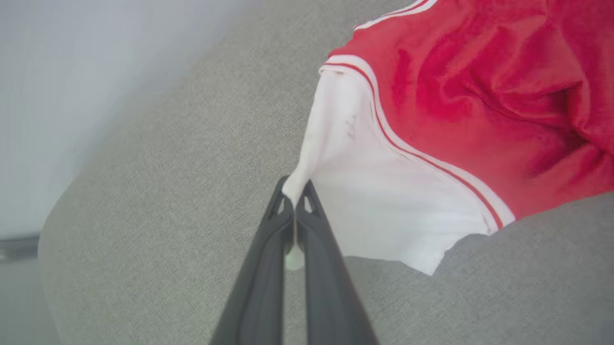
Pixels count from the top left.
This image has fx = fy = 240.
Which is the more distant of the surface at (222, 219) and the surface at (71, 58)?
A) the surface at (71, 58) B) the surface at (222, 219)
A)

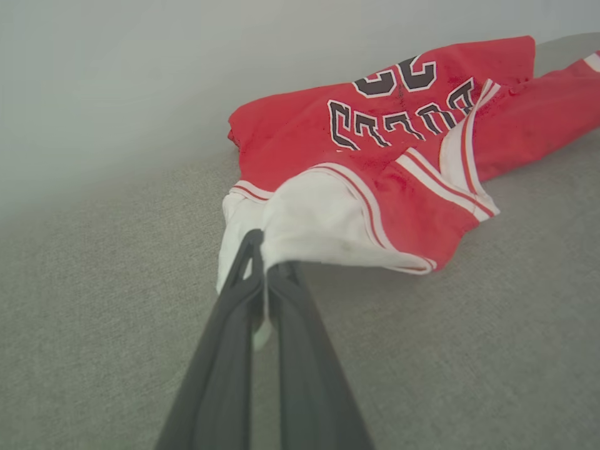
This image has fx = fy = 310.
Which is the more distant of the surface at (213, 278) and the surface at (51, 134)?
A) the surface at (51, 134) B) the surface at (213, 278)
A)

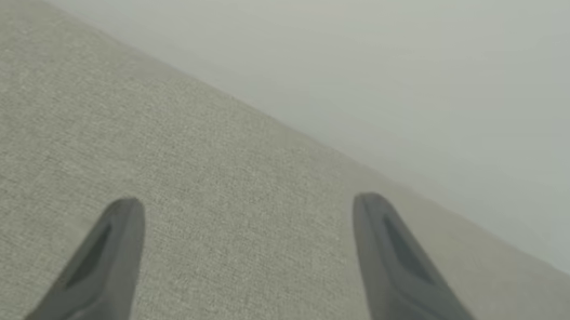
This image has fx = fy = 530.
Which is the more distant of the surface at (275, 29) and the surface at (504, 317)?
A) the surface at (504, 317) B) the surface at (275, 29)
B)

